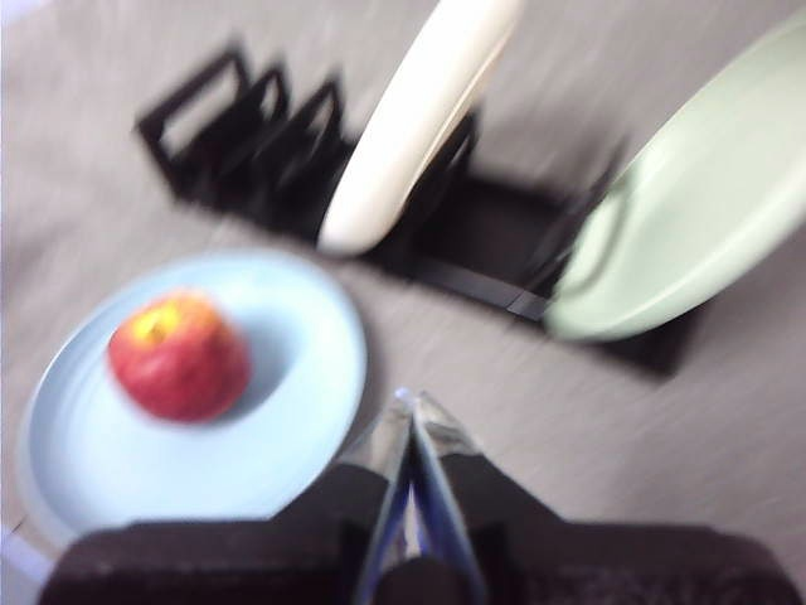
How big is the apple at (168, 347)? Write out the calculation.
Real size ≈ 7.4 cm
Edge pixels: (138, 310), (223, 412)
Size in the image = sqrt((223 - 138)^2 + (412 - 310)^2) = 133 px
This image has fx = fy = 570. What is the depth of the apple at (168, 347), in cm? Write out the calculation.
Depth = focal length * real size / size in the image = 570 * 7.4 / 133 = 31.7 cm
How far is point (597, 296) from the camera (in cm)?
35.1
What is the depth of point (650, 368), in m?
0.34
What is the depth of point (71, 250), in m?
0.45
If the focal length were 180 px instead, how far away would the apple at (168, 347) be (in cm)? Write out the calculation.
Depth = focal length * real size / size in the image = 180 * 7.4 / 133 = 10.0 cm
